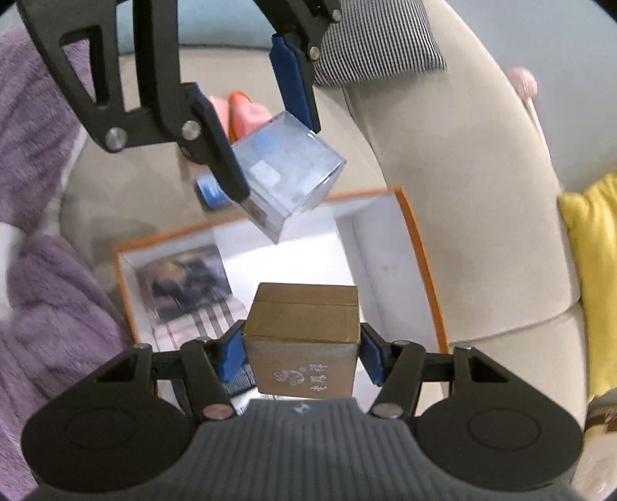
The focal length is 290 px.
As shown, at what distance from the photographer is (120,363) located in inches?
2.78

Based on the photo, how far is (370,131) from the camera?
1.507 feet

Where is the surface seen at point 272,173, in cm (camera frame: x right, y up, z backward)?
(-1.7, 4.0, -12.3)

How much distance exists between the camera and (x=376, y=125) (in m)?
0.451

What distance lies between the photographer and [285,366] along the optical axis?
0.124m

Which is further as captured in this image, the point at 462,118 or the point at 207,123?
the point at 462,118

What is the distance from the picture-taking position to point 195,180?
30.2 centimetres

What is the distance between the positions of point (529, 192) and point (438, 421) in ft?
1.385

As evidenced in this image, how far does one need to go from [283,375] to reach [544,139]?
1.626 ft

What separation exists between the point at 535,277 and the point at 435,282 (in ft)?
0.547

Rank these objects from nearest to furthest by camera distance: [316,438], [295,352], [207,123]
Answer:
1. [316,438]
2. [207,123]
3. [295,352]

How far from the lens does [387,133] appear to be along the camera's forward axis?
44.1 cm

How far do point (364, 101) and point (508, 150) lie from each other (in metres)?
0.264

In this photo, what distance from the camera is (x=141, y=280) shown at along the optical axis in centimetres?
23.4

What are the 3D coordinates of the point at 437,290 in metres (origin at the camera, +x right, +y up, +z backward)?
(0.204, -0.044, -0.432)

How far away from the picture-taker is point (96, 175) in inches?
9.77

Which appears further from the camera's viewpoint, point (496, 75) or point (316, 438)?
point (496, 75)
